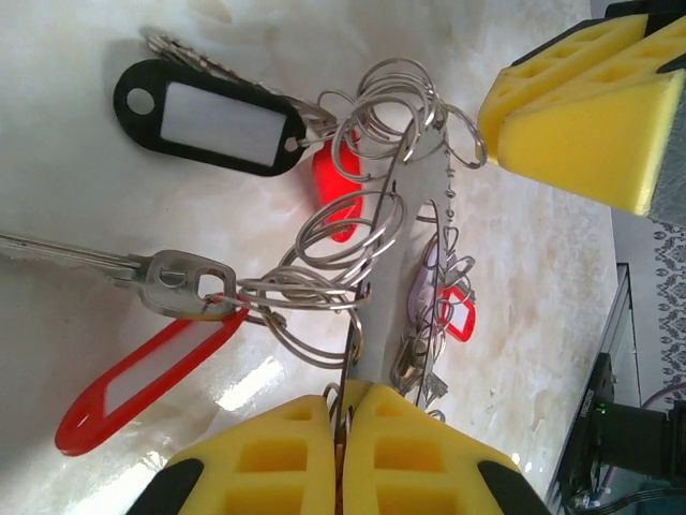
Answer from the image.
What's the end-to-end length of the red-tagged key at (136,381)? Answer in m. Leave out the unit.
0.042
